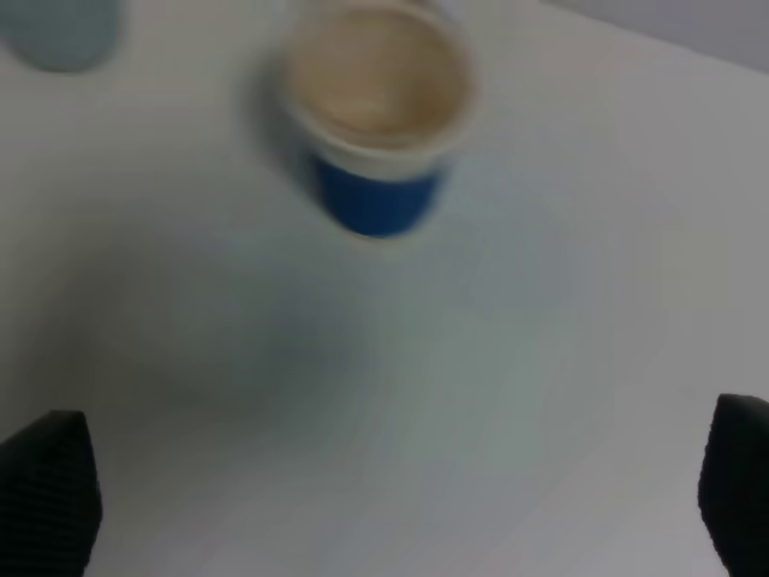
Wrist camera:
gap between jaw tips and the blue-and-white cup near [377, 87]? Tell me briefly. The blue-and-white cup near [377, 87] is located 20.7 cm from the end effector's fingertips.
